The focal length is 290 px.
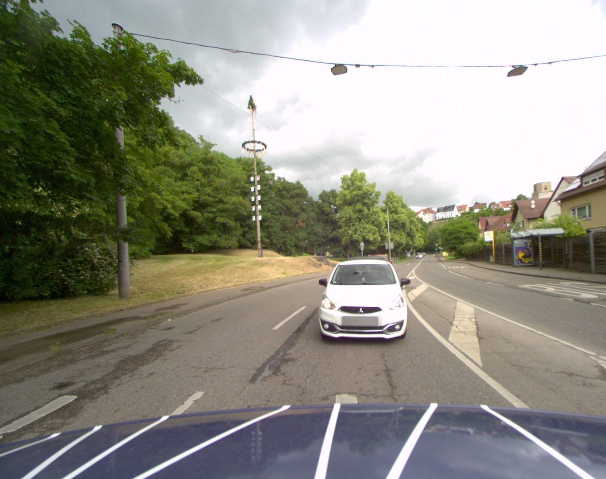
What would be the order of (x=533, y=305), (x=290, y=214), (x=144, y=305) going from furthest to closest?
(x=290, y=214), (x=144, y=305), (x=533, y=305)

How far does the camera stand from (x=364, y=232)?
4307cm

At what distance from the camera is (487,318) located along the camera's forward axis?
664 centimetres

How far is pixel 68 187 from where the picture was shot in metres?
7.44

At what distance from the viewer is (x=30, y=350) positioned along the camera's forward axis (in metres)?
6.08

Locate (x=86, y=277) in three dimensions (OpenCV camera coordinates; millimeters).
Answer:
(-7651, 1406, 11275)

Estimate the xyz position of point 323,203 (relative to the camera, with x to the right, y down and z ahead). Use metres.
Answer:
(4.95, -7.71, 62.71)

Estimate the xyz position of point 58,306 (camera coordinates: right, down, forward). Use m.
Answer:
(-7.79, 2.21, 10.20)

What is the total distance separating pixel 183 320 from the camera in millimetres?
8484

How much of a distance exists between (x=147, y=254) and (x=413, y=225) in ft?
181

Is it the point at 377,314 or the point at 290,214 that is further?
the point at 290,214

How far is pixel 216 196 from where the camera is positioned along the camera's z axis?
39.9 meters

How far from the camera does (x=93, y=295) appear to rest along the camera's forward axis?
11584 millimetres

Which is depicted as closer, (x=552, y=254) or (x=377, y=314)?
(x=377, y=314)

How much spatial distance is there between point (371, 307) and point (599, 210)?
104 ft

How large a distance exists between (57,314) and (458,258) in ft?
166

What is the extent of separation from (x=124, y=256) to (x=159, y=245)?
31.3 meters

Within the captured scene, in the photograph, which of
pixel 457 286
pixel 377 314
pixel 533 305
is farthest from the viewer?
pixel 457 286

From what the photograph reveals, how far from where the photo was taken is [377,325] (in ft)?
14.8

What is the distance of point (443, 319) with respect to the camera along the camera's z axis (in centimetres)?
681

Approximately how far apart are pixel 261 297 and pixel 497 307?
29.6ft

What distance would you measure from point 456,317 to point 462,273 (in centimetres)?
1631

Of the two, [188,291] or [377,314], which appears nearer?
[377,314]
